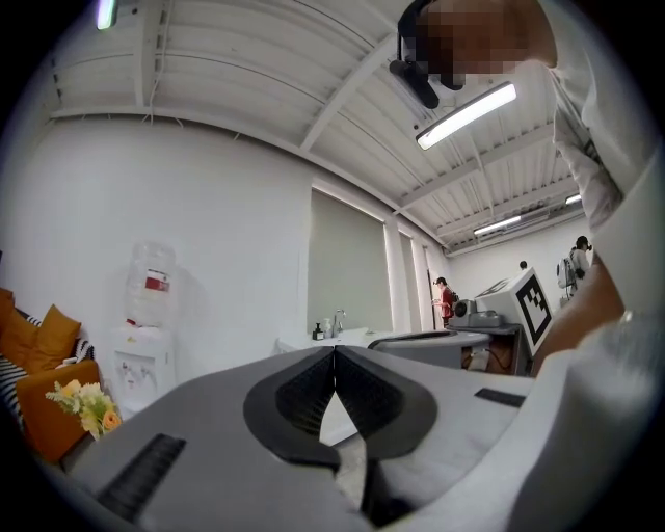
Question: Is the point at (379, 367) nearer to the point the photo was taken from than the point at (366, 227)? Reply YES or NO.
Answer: YES

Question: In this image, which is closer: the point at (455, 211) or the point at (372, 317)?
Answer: The point at (372, 317) is nearer the lens.

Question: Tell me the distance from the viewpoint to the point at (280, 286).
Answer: Close to 126 cm.

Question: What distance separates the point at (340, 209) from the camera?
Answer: 214 cm.

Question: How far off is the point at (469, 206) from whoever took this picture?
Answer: Maybe 265 cm.

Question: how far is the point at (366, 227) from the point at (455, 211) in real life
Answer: roughly 232 cm

